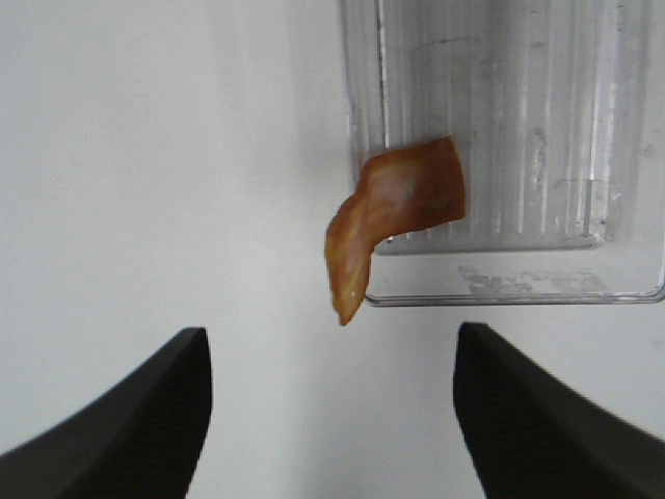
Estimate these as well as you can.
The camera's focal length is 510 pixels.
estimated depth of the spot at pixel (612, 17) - 9.3 in
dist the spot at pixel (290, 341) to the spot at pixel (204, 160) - 4.3 in
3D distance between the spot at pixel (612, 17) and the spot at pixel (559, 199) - 3.4 in
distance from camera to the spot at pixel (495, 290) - 10.8 in
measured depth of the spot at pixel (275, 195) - 10.5 in
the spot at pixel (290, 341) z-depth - 11.4 in
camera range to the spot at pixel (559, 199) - 10.2 in
